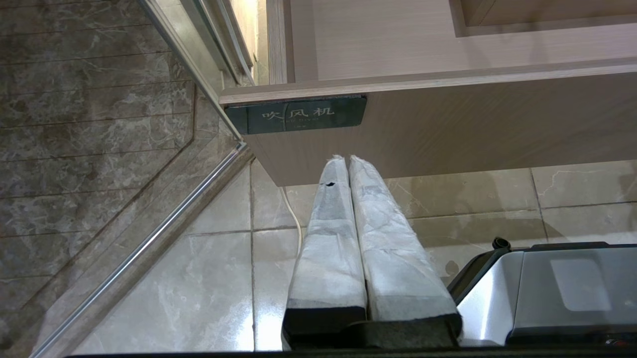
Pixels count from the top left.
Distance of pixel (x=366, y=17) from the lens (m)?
About 0.454 m
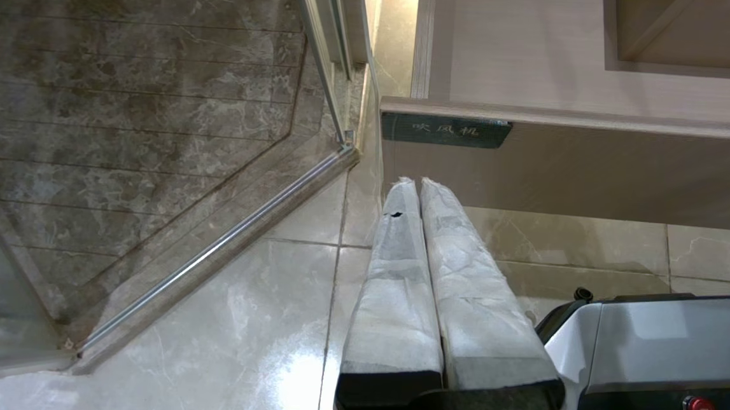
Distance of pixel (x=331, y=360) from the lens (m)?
About 0.674 m
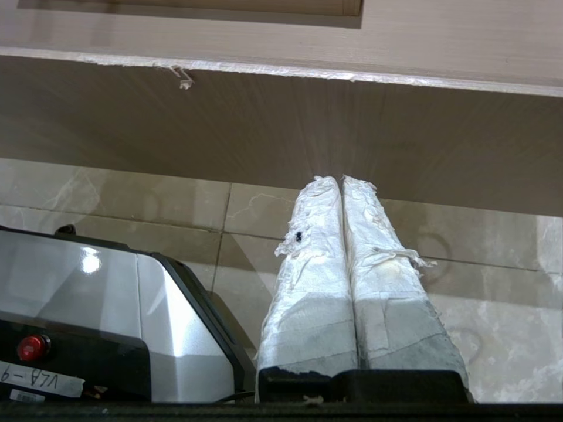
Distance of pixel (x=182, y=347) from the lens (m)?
About 0.386 m
